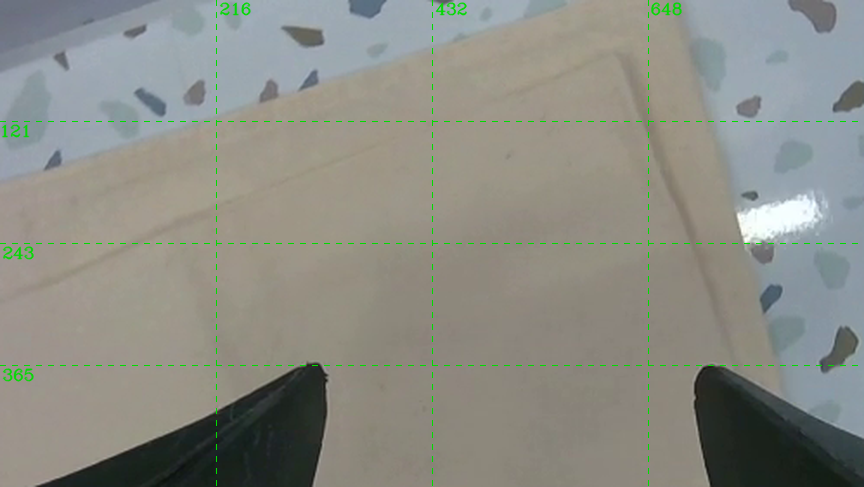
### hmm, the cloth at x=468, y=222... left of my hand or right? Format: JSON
{"value": "left"}

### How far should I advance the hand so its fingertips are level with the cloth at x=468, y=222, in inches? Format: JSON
{"value_in": 4.8}

